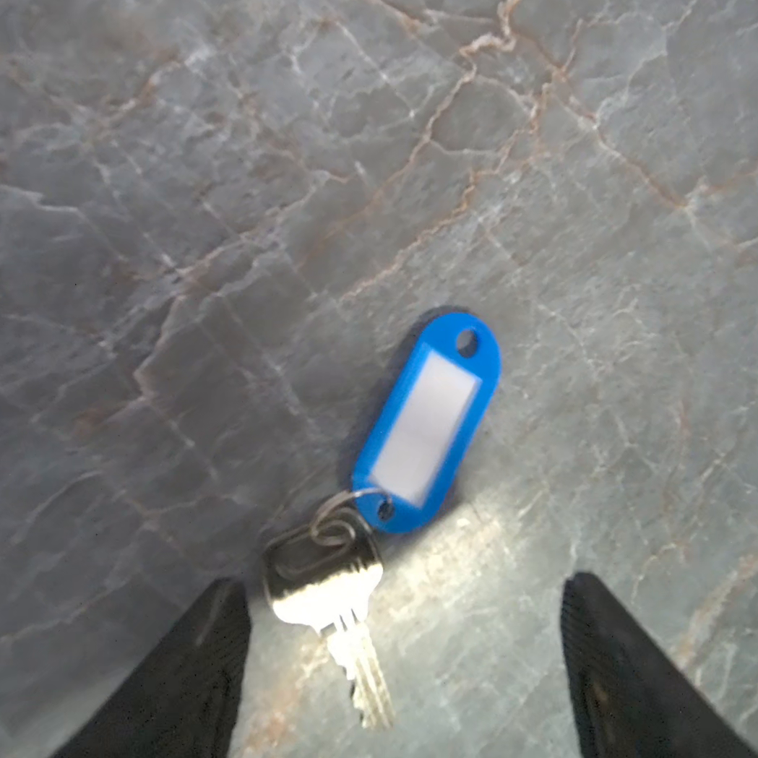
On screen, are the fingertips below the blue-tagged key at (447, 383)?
yes
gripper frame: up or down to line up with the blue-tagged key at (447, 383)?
up
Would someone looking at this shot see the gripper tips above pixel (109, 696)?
yes
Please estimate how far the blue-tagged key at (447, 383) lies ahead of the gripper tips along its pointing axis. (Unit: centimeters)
3.1
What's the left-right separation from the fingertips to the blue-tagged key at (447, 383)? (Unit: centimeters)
right by 1.3
